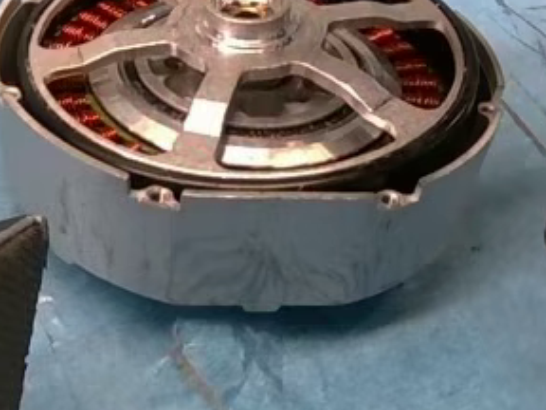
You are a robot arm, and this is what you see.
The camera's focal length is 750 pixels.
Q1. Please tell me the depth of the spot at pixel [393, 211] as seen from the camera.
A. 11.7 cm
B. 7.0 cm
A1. A. 11.7 cm

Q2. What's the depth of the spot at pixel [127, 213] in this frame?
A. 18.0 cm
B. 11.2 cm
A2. B. 11.2 cm

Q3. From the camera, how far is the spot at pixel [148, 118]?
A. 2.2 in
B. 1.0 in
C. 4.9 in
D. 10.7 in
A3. C. 4.9 in

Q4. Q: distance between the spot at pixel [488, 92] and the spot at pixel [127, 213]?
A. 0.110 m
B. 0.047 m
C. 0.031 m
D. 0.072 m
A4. D. 0.072 m

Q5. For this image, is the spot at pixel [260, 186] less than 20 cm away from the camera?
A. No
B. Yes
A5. B. Yes

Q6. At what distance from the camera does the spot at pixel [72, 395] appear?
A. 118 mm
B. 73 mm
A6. A. 118 mm

